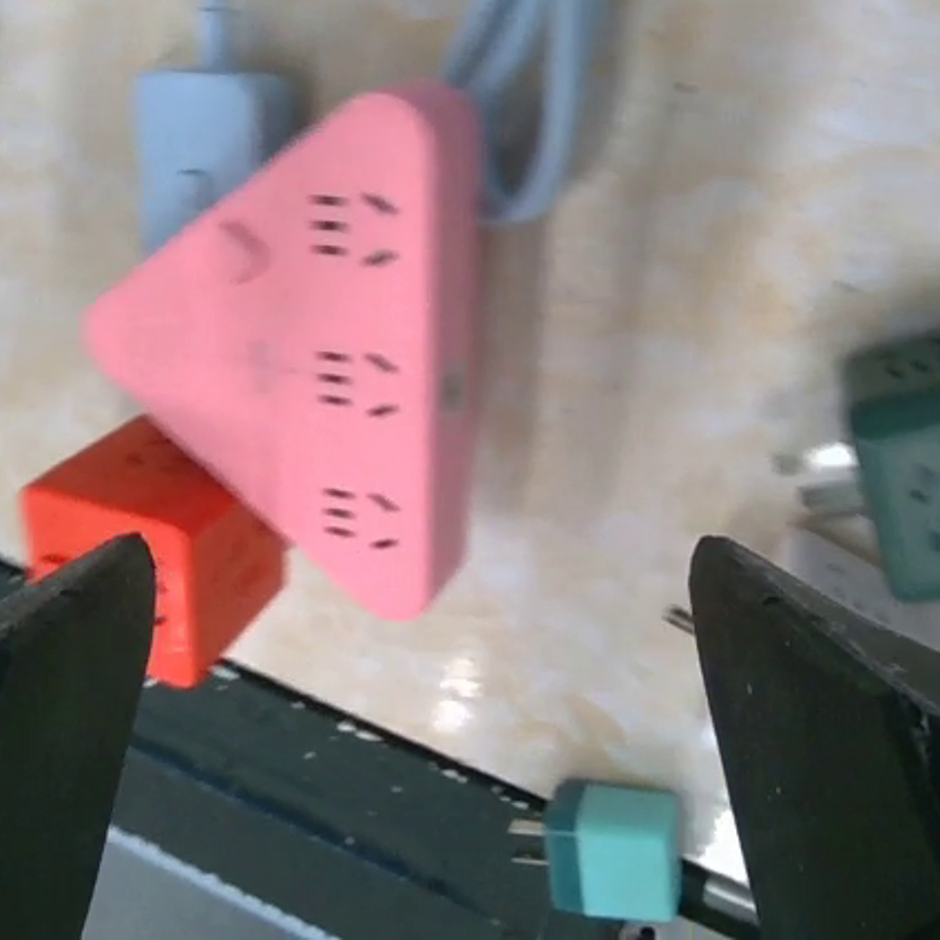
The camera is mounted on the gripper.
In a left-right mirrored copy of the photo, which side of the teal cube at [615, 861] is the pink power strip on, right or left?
right

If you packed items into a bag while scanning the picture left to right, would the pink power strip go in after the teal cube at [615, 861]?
no

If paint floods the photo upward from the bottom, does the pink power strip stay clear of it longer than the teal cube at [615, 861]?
yes

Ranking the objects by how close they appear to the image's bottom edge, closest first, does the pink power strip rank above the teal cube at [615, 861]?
no

